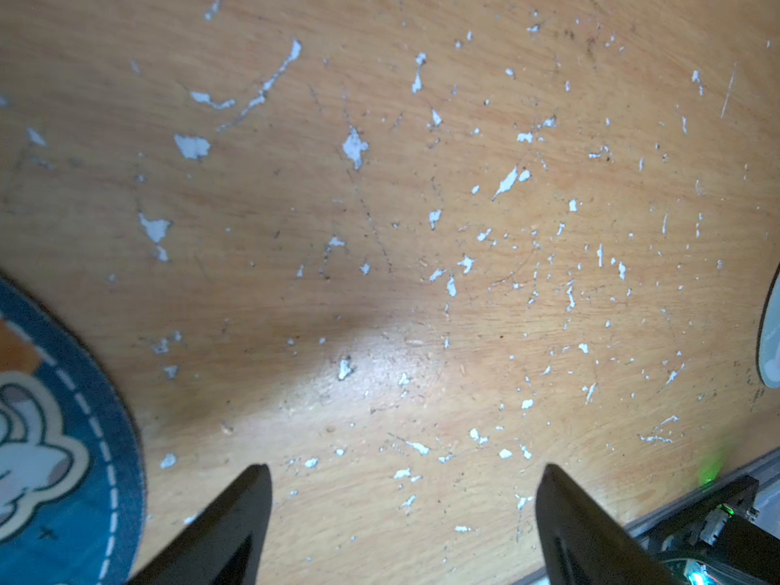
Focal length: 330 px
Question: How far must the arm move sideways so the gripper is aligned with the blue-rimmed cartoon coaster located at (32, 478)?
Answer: 10.2 centimeters to the left

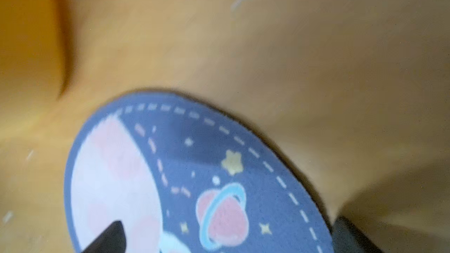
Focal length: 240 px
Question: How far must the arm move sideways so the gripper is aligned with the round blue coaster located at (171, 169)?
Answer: 2.5 centimeters to the left

